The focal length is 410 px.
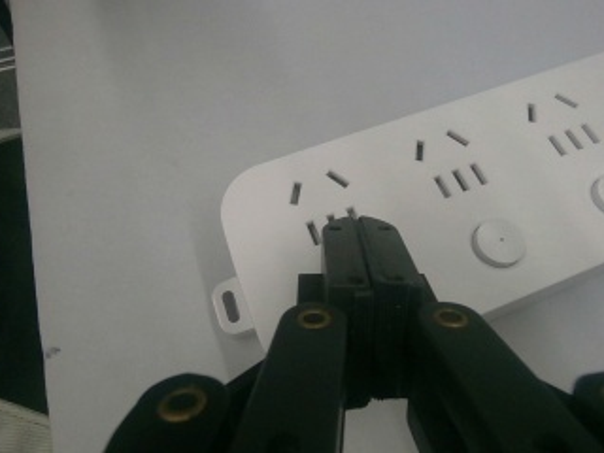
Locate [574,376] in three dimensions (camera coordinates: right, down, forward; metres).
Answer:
(0.090, 0.049, 0.132)

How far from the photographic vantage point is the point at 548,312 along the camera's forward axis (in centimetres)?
14.0

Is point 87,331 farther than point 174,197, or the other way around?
point 174,197

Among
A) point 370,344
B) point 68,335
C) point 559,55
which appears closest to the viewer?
point 370,344

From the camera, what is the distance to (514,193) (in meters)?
0.124

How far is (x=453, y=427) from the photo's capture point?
57mm

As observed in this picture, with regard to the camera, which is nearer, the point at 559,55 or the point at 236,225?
the point at 236,225

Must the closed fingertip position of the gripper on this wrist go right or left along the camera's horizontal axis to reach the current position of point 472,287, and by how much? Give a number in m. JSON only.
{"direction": "right", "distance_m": 0.036}

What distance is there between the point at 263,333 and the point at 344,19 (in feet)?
0.528

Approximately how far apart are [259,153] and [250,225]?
5.6cm

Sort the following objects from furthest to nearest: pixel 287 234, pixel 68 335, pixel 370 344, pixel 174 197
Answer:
1. pixel 174 197
2. pixel 68 335
3. pixel 287 234
4. pixel 370 344

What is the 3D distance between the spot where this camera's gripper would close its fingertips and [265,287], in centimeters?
2.4

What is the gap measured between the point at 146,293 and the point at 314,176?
73 millimetres

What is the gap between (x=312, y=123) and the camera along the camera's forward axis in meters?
0.175

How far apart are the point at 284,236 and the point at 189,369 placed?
0.185 feet

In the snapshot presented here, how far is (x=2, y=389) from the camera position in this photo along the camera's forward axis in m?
0.160

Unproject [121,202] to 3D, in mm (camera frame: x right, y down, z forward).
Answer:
(-70, -9, 161)

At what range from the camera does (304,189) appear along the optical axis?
12.6 cm

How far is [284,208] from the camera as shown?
12.4 centimetres

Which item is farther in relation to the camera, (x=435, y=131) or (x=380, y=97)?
(x=380, y=97)

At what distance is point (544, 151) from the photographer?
130 mm

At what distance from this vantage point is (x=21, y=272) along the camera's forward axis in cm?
18.5

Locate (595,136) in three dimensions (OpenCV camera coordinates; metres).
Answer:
(0.096, -0.029, 0.131)

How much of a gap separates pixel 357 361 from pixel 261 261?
0.165ft

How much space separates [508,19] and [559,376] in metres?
0.165

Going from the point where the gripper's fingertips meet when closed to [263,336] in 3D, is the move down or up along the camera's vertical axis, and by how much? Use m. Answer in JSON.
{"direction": "down", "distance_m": 0.023}

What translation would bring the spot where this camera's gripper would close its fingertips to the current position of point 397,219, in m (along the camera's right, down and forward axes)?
(0.017, -0.008, 0.010)
